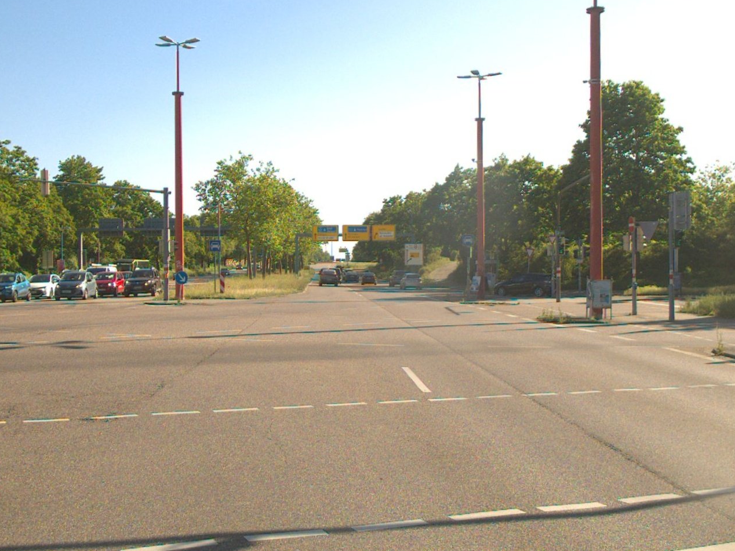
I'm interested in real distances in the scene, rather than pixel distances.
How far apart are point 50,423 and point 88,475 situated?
2585mm

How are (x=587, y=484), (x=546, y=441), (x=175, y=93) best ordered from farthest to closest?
1. (x=175, y=93)
2. (x=546, y=441)
3. (x=587, y=484)

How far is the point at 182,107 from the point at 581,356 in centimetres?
3404

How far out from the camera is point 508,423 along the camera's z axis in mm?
9954

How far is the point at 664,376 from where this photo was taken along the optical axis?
1453 cm

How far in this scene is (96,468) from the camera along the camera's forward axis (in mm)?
7457

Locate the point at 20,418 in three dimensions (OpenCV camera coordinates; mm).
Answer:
(-3754, 1476, 9962)

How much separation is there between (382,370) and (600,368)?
12.0 feet

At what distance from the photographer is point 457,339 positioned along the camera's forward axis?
71.5ft

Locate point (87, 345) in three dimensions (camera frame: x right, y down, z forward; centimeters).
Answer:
(-583, 138, 1928)

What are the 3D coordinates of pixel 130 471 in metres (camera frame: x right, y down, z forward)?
(-1.90, 1.49, 7.40)

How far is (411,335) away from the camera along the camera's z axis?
2250 cm

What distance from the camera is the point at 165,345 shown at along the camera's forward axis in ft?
63.1

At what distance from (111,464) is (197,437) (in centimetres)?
144

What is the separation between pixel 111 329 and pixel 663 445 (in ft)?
58.9

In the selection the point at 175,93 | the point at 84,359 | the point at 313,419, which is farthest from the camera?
the point at 175,93

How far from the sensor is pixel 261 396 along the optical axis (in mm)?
11767

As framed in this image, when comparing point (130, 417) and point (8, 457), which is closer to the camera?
point (8, 457)

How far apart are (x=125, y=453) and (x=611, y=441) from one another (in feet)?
14.9

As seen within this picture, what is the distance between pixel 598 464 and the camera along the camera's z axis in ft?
25.9

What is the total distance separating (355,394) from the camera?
11978 millimetres

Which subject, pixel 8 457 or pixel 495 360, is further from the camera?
pixel 495 360

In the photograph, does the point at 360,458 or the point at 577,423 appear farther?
the point at 577,423
